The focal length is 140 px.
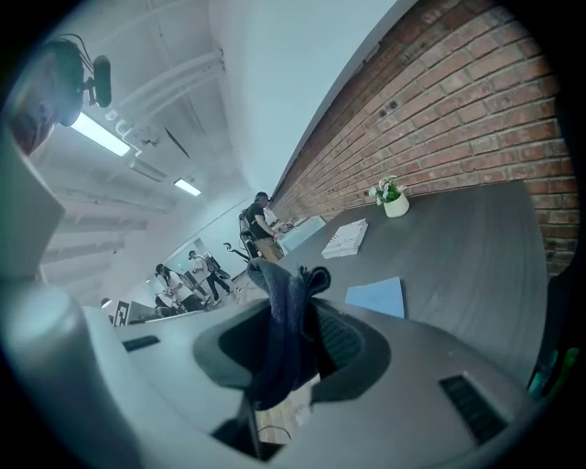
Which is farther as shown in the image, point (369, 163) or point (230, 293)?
point (230, 293)

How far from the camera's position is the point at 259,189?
3.419m

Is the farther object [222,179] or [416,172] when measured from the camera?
[222,179]

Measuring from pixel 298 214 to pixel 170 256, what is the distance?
189.12 inches

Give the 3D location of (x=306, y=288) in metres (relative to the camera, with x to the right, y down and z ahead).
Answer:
(0.010, 0.040, 0.094)

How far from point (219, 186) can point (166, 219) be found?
2277 mm

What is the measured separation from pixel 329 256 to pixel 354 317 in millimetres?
591

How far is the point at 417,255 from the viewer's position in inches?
12.30

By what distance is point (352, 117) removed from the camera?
1.989 ft

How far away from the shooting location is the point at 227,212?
4.478 metres

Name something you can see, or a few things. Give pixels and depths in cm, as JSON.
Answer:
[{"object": "notebook", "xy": [377, 298], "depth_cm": 28.8}, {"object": "cloth", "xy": [280, 339], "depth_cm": 8.1}]

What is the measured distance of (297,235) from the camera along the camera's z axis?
5.386 ft

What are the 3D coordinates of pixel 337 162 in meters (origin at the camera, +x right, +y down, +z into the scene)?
(0.336, -0.518, 0.948)

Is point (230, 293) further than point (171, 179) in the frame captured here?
Yes

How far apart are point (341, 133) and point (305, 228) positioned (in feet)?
3.596

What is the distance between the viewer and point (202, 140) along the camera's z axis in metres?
2.150

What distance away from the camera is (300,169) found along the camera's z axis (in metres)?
1.447

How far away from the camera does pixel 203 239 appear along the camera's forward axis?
430.2cm
